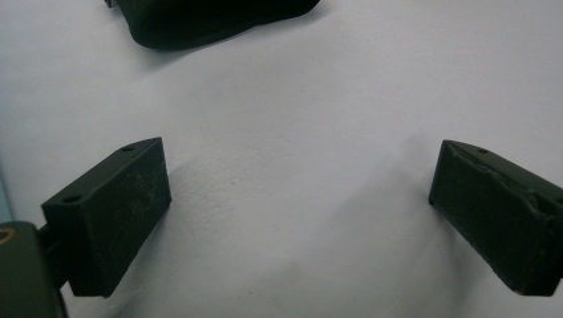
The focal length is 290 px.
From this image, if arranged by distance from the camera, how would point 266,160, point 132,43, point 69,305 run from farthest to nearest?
point 132,43 → point 266,160 → point 69,305

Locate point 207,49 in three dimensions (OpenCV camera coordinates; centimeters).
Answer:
(-3.2, -4.8, 12.6)

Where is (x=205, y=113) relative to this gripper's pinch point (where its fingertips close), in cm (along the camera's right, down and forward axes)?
(-4.0, -2.0, 0.1)

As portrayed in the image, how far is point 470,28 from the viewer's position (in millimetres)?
135

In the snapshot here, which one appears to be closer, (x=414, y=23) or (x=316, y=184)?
(x=316, y=184)

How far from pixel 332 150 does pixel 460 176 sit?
1.67 inches

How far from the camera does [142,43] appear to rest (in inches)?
4.64

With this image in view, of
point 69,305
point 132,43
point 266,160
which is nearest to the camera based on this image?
point 69,305

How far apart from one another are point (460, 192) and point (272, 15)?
107 millimetres

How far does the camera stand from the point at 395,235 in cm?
9.5

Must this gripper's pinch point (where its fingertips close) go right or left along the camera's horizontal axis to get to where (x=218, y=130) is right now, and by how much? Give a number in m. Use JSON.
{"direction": "left", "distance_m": 0.034}

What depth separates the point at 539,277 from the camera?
0.193 feet

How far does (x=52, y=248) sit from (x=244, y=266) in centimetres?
5.0

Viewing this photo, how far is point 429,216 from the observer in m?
0.10

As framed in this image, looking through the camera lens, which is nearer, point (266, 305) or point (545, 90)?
point (266, 305)

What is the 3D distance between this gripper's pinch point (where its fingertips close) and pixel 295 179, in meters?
0.01

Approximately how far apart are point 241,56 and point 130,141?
5.7cm

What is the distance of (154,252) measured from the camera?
91 millimetres

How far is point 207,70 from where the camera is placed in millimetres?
121

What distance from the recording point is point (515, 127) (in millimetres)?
114

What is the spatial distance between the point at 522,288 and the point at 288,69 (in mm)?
102

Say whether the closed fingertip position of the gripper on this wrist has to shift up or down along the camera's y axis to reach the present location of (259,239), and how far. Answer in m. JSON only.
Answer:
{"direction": "down", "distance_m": 0.024}

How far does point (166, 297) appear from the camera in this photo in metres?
0.09

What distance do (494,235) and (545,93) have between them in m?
0.09

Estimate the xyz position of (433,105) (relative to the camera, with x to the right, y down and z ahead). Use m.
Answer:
(0.062, -0.022, 0.117)

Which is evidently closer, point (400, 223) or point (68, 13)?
point (400, 223)

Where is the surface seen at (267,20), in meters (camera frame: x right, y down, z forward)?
(-0.007, -0.064, 0.133)
